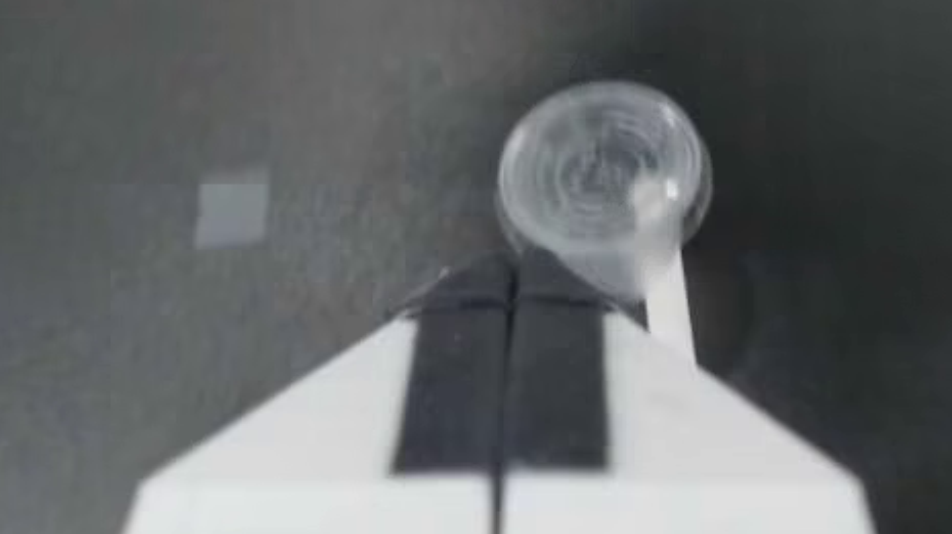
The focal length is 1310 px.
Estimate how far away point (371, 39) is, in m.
0.362
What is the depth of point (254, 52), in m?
0.367
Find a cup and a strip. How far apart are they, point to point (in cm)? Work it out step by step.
Cup: pixel (602, 179), depth ≈ 28.2 cm
Strip: pixel (666, 303), depth ≈ 29.6 cm
Difference across the image ≈ 3.1 cm
Depth difference = 29.6 - 28.2 = 1.4 cm
Distance = √(difference across the image² + depth difference²) = √(3.1² + 1.4²) = 3.4 cm
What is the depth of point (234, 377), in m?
0.307
